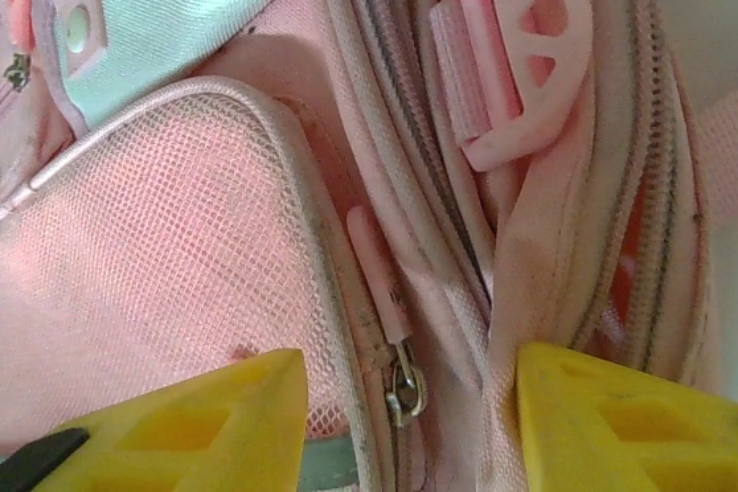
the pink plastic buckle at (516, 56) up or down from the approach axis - up
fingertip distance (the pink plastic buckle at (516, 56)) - 6 centimeters
